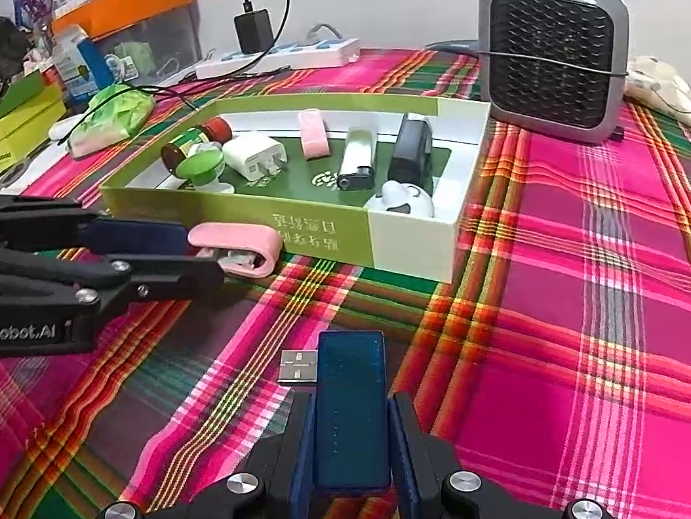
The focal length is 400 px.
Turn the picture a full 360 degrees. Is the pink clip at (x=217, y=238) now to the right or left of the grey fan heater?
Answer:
Left
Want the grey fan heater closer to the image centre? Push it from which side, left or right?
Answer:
Right
